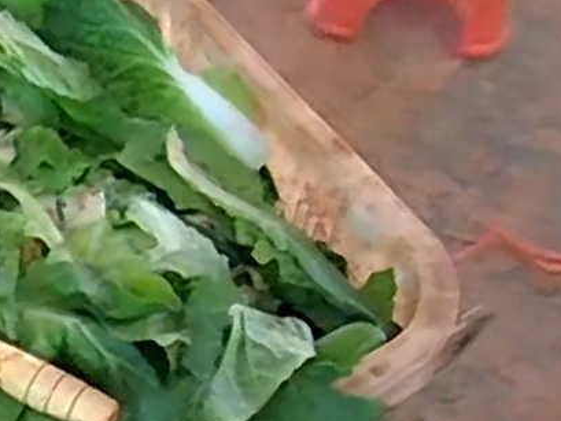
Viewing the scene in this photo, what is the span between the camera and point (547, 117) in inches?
46.54

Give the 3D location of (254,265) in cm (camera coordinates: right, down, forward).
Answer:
(-1.8, 3.6, 62.6)

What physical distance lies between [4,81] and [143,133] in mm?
110

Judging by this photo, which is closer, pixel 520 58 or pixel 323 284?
pixel 323 284

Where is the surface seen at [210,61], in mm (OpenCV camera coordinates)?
(-54, -113, 723)

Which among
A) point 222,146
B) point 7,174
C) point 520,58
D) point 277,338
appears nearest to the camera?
point 277,338

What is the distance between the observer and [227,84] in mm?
710

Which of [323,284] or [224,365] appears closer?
[224,365]

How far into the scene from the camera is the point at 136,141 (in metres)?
0.709

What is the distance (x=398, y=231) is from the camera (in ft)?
2.041

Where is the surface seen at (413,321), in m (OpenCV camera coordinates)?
(0.077, 0.066, 0.582)

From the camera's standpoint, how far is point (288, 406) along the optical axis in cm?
52.1

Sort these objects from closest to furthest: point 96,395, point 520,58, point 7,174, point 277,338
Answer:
point 96,395 < point 277,338 < point 7,174 < point 520,58

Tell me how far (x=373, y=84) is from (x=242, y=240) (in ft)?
1.579

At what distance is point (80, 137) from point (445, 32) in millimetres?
634

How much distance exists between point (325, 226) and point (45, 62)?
23.4cm

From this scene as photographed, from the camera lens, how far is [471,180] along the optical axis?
1.133m

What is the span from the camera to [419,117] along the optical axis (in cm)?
109.3

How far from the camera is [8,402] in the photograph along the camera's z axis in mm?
511

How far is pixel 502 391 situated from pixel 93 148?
52.8 cm

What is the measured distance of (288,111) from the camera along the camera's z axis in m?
0.683

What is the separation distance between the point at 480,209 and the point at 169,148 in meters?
0.559

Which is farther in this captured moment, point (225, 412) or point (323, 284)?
point (323, 284)
